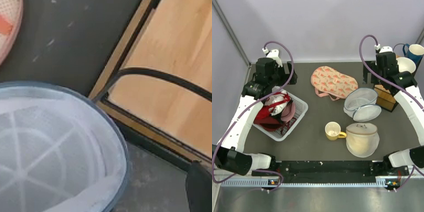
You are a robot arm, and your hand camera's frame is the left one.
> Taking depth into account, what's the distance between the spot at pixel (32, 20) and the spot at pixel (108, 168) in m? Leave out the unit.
0.202
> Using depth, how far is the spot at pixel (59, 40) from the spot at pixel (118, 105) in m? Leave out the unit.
0.188
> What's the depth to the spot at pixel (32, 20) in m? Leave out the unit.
0.437
